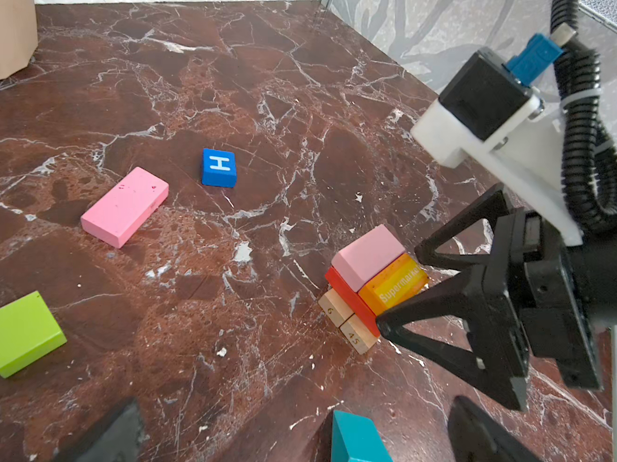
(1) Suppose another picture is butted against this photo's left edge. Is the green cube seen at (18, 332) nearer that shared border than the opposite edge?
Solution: yes
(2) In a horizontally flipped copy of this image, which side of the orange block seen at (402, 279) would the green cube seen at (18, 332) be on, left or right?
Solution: right
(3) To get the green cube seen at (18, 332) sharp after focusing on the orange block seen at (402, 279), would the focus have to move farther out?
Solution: no
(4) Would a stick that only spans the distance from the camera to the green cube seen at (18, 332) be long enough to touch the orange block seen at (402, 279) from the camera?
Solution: no
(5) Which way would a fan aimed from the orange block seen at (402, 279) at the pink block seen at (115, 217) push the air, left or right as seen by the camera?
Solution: left
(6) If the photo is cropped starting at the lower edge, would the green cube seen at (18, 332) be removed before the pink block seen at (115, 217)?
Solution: yes
